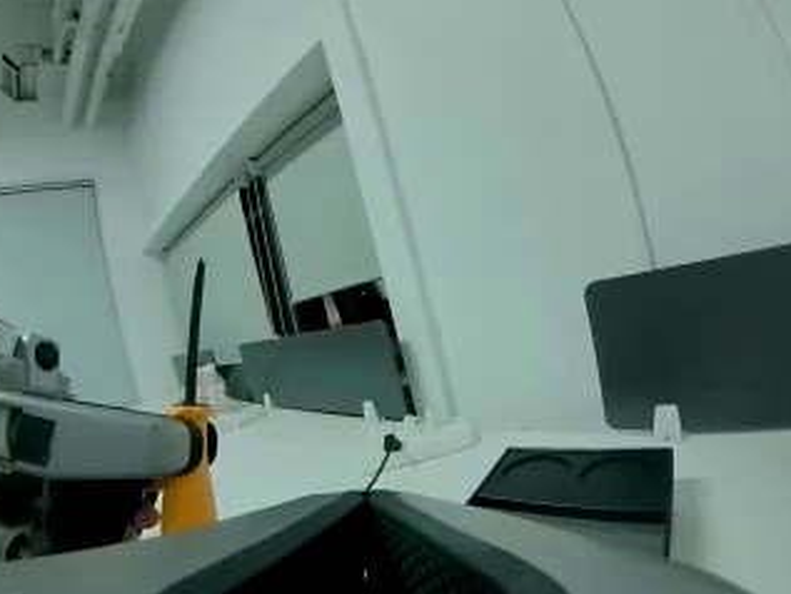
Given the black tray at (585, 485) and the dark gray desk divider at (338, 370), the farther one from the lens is the dark gray desk divider.
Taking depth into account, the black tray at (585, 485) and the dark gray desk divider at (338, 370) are 28.1 in apart.
